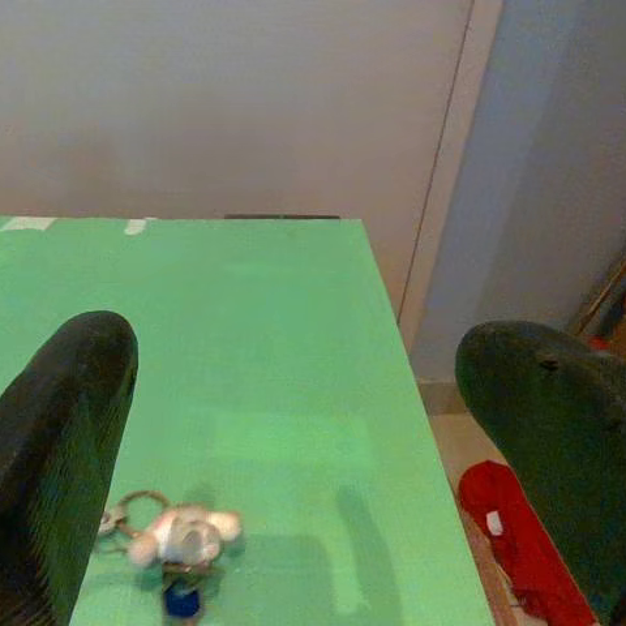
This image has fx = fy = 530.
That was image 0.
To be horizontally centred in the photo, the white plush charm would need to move right.
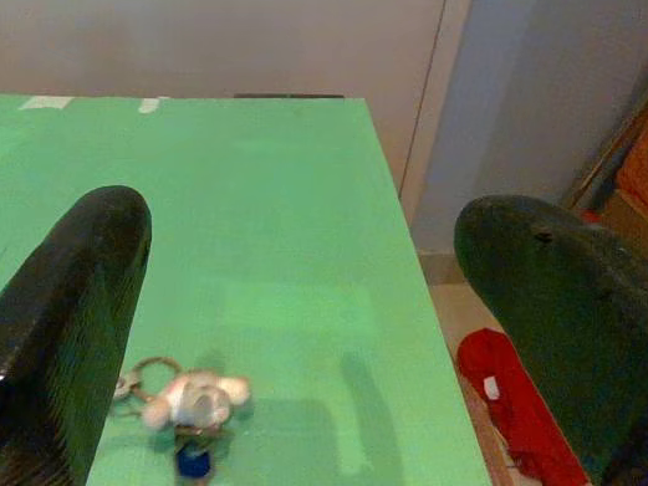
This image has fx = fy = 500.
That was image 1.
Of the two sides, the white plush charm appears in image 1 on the left.
